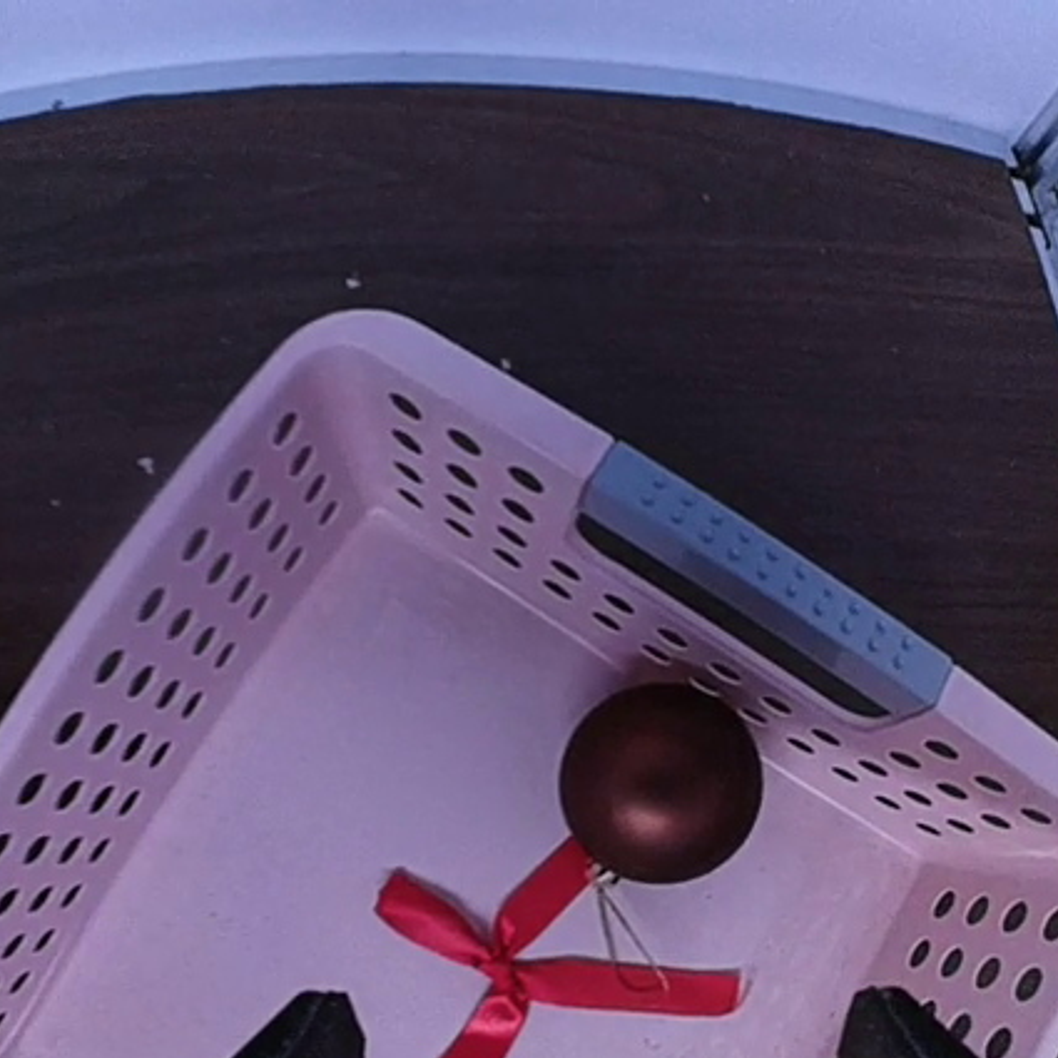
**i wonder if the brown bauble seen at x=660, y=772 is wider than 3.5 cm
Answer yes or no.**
yes

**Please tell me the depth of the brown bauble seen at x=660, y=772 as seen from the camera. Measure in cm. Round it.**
About 18 cm from the camera.

